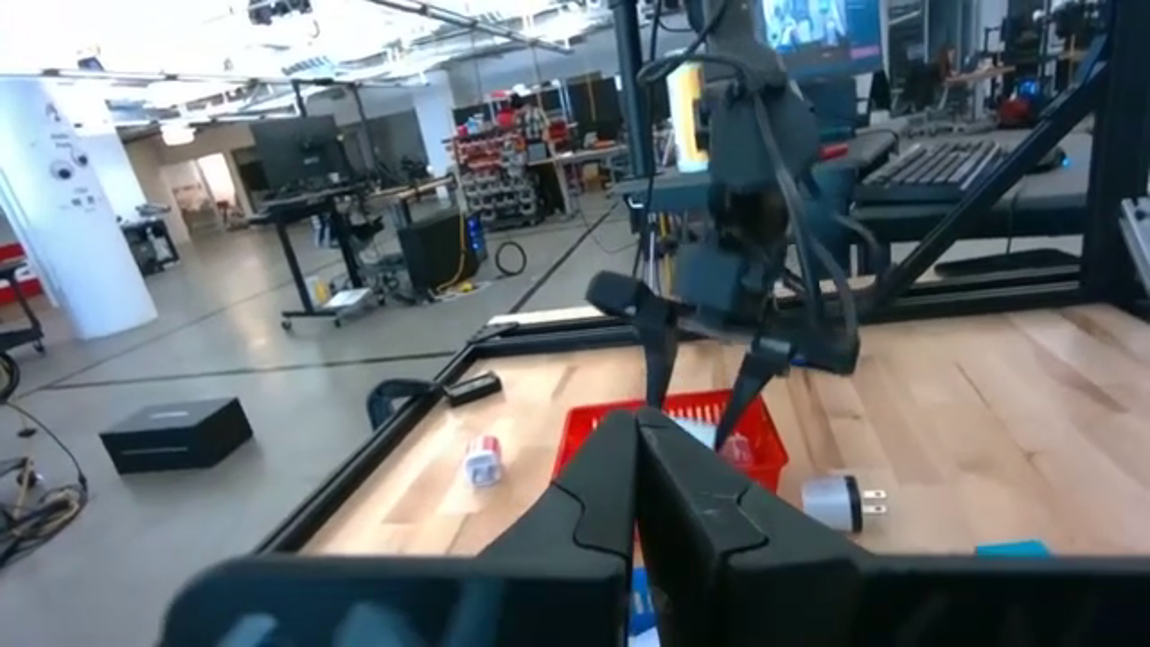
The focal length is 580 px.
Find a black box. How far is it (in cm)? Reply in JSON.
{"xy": [182, 434], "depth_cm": 248.6}
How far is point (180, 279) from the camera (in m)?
5.466
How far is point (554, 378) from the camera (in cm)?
68.2
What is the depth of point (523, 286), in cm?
416.5
